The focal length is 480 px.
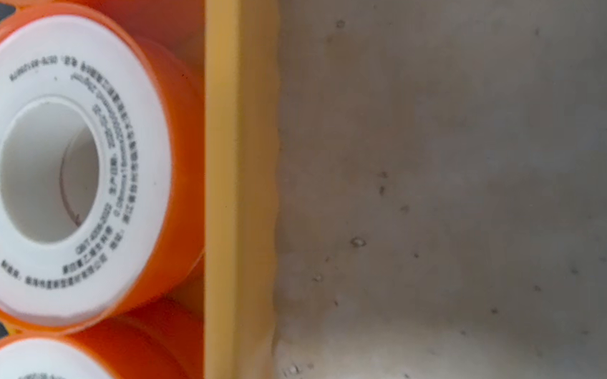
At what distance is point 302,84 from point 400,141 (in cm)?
3.0

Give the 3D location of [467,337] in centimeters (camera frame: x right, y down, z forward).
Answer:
(3.9, 3.6, 13.5)

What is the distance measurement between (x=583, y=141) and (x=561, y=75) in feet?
0.050

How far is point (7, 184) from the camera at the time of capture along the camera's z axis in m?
0.104

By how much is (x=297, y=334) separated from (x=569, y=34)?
94mm

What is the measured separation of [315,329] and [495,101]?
7.1 centimetres

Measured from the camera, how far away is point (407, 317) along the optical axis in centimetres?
13.7

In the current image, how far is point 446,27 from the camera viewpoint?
5.36 inches

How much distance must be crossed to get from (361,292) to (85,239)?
7.7cm

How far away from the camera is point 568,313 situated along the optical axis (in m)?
0.131

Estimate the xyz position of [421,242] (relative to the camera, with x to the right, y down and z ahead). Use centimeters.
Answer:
(2.9, 1.3, 13.7)

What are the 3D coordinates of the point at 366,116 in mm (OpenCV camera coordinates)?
(15, -18, 140)

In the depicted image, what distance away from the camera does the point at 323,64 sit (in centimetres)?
14.2

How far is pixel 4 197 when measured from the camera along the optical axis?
0.337 ft

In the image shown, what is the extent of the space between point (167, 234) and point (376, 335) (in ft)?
0.228

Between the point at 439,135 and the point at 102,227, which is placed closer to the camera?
the point at 102,227

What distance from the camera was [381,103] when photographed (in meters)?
0.139

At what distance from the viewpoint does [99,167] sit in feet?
0.324

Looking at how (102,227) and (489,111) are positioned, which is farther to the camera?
(489,111)

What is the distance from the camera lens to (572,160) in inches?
5.16
